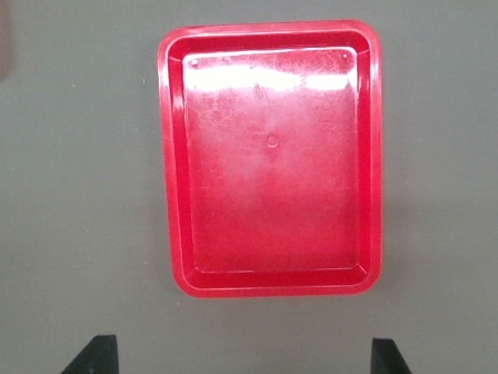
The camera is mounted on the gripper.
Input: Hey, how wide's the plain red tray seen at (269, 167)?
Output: It's about 26.4 cm across.
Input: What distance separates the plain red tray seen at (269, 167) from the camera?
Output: Its depth is about 55.4 cm.
